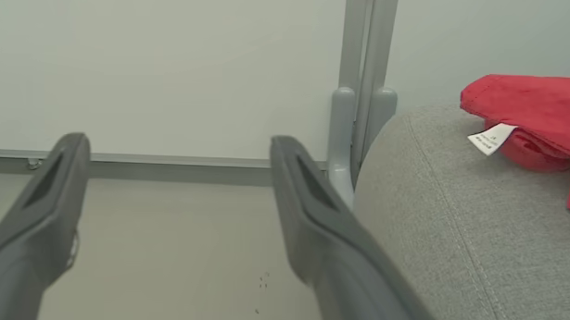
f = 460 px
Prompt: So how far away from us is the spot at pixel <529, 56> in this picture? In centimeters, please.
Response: 83.5cm.

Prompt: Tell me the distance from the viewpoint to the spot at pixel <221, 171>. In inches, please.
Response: 39.8in.

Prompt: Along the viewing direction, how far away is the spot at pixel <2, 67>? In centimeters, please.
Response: 79.9cm.

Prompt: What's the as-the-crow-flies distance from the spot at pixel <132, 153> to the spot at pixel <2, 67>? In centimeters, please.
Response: 32.1cm.

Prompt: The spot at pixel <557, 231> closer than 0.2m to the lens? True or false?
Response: False.

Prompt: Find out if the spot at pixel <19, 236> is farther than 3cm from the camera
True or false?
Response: True.

